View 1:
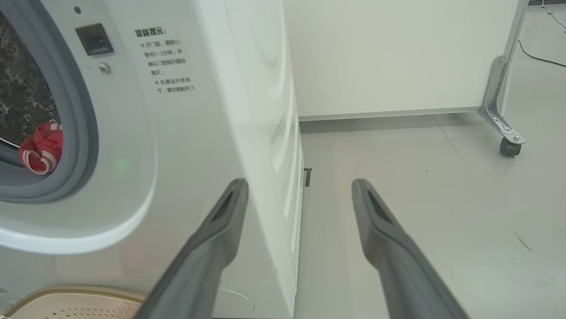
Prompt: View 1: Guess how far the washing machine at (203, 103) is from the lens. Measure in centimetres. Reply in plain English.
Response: The camera sees the washing machine at (203, 103) at a depth of 18.2 cm.

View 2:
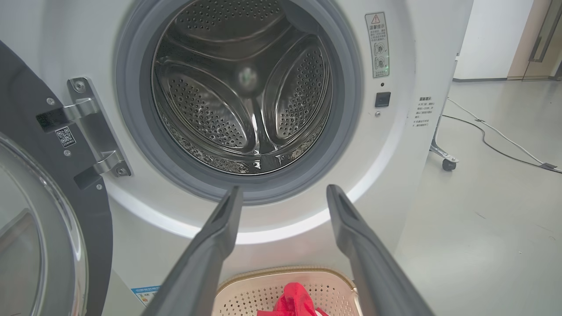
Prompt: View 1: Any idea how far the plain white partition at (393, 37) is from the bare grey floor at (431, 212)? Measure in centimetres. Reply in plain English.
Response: Between the plain white partition at (393, 37) and the bare grey floor at (431, 212), the distance is 41.5 cm.

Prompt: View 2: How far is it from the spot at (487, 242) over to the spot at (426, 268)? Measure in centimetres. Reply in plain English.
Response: Going straight from the spot at (487, 242) to the spot at (426, 268) covers 29.7 cm.

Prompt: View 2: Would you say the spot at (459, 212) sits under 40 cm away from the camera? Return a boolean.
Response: false

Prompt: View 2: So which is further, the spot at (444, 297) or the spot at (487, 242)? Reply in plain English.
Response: Comparing how far the spot at (444, 297) and the spot at (487, 242) are from the camera, the farther is the spot at (487, 242).

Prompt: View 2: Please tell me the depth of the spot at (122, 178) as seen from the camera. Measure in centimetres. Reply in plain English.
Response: Relative to the camera, the spot at (122, 178) sits at a depth of 28.8 cm.

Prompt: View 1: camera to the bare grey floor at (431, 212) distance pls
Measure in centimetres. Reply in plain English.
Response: The depth of the bare grey floor at (431, 212) is 51.2 cm.

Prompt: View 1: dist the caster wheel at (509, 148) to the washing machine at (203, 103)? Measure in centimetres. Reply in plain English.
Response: distance from the caster wheel at (509, 148) to the washing machine at (203, 103) is roughly 72.2 cm

